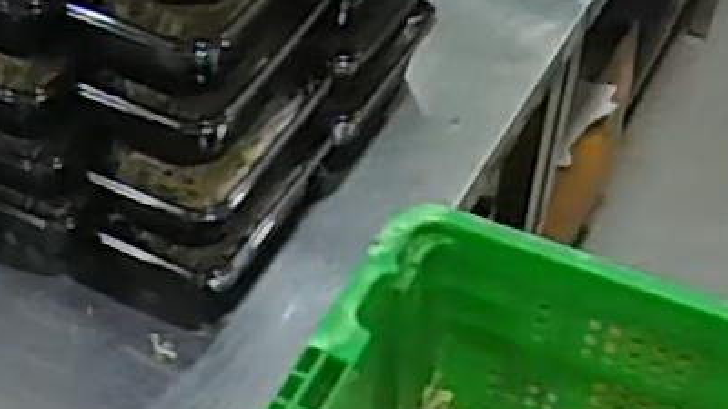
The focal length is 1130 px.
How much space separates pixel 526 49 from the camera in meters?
1.061

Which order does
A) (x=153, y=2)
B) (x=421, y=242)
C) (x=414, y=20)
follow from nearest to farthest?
1. (x=153, y=2)
2. (x=421, y=242)
3. (x=414, y=20)

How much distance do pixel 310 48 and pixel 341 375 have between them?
262 millimetres

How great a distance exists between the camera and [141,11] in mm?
706

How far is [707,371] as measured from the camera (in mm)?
779

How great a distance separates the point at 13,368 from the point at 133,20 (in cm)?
27.5

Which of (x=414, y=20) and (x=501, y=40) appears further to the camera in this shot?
(x=501, y=40)

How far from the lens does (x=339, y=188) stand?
0.921 meters

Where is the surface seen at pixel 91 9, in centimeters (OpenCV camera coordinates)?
(-17.3, -12.4, 70.3)

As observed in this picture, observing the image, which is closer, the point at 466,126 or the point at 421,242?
the point at 421,242

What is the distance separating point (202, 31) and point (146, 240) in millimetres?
195

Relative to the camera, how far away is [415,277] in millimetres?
784

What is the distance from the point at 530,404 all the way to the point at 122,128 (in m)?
0.370

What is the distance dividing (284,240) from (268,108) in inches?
4.83

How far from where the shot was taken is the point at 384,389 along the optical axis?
816 mm

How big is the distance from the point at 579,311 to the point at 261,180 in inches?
9.50

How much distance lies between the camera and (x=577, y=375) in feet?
2.727

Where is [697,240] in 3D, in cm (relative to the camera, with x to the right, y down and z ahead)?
(63.2, 6.9, 226.4)

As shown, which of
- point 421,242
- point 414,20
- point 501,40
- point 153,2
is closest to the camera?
point 153,2

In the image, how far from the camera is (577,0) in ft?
3.665

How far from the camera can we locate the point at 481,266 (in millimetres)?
793

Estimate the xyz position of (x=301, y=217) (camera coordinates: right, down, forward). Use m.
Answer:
(-0.050, 0.010, 0.896)
